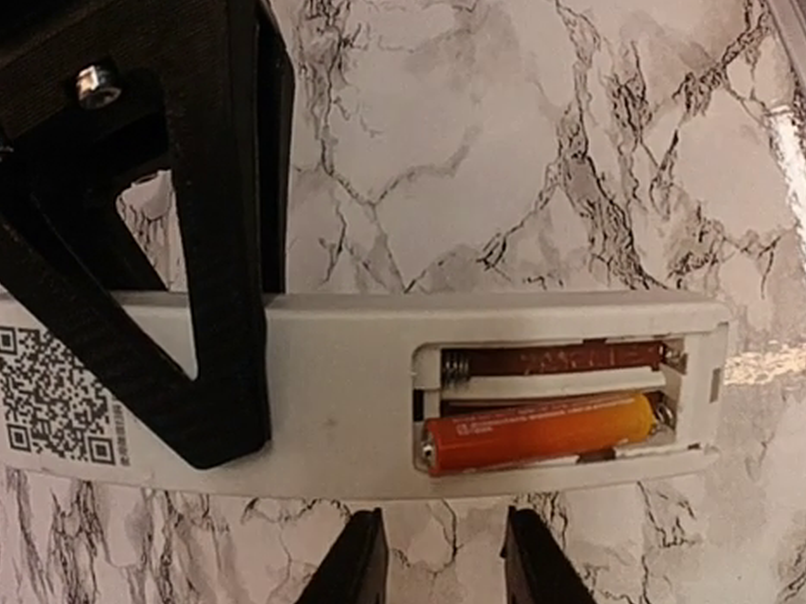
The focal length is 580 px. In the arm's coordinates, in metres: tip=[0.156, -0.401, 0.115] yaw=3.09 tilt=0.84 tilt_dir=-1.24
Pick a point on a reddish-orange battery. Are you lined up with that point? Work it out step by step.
Reddish-orange battery: at (579, 427)
Spot straight below the gripper: (564, 481)
Gap right in the image ≈ 0.023 m
Gap up in the image ≈ 0.019 m
Image right, in the arm's axes = (cos(yaw), sin(yaw)) = (cos(3.09), sin(3.09)) = (-0.999, 0.052)
Image up, in the arm's axes = (-sin(yaw), cos(yaw)) = (-0.052, -0.999)
Move = gap right × image right + gap up × image up = 0.023 × (-0.999, 0.052) + 0.019 × (-0.052, -0.999) = (-0.024, -0.018) m
Target = tip + move = (0.156, -0.401) + (-0.024, -0.018) = (0.132, -0.419) m
Distance to move = √((-0.024)² + (-0.018)²) = 0.030 m
Lined up (within 0.02 m)? 0.030 ≥ 0.02, so no
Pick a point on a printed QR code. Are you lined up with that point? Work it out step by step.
Printed QR code: at (57, 409)
Spot straight below the gripper: (564, 481)
Gap right in the image ≈ -0.061 m
Gap up in the image ≈ 0.019 m
Image right, in the arm's axes = (cos(yaw), sin(yaw)) = (cos(3.09), sin(3.09)) = (-0.999, 0.052)
Image up, in the arm's axes = (-sin(yaw), cos(yaw)) = (-0.052, -0.999)
Move = gap right × image right + gap up × image up = -0.061 × (-0.999, 0.052) + 0.019 × (-0.052, -0.999) = (0.060, -0.022) m
Target = tip + move = (0.156, -0.401) + (0.060, -0.022) = (0.216, -0.423) m
Distance to move = √(0.060² + (-0.022)²) = 0.064 m
Lined up (within 0.02 m)? 0.064 ≥ 0.02, so no
